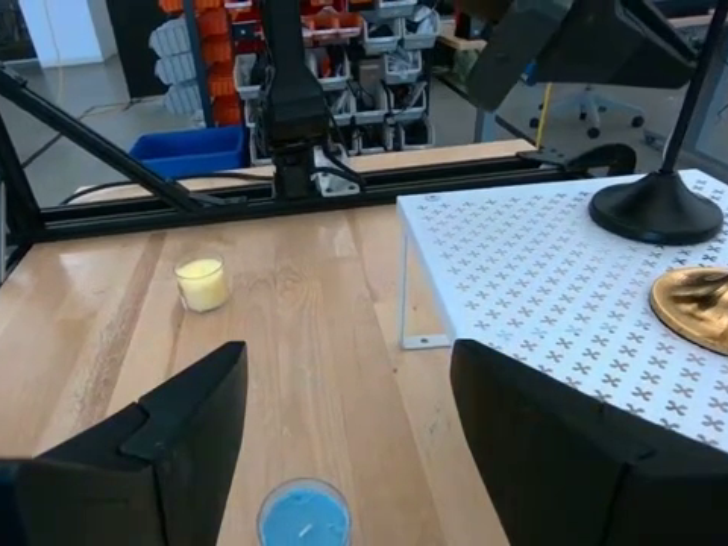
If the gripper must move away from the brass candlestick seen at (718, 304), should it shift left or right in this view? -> Left
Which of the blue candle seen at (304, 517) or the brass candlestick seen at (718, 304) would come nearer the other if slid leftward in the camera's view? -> The brass candlestick
